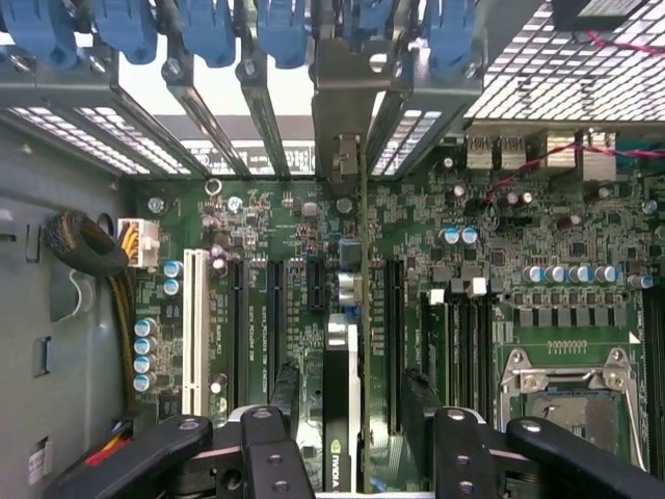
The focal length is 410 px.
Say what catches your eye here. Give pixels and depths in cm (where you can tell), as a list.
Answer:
- gpu [341, 416]
- motherboard [499, 238]: 22.2 cm

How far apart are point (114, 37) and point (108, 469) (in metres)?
0.10

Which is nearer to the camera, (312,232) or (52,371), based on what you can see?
(52,371)

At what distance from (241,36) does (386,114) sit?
0.163ft

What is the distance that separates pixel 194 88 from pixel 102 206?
11.1 centimetres

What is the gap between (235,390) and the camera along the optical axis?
0.21m

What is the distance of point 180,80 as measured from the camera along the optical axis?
0.11 m

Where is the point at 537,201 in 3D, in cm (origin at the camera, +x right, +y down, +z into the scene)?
(11.3, -2.9, 22.4)

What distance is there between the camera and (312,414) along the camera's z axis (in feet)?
0.70

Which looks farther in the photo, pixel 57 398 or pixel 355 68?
pixel 57 398

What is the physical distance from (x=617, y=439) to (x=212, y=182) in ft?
0.84

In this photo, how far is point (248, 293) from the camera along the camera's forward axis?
21.6 cm

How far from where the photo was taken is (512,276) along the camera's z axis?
0.22 meters

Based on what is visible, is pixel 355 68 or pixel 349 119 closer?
pixel 355 68

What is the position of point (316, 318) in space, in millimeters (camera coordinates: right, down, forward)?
(-8, 34, 217)

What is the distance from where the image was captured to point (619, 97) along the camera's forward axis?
16.4 centimetres

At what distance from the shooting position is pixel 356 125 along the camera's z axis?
0.448ft

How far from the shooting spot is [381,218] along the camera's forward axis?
221 millimetres
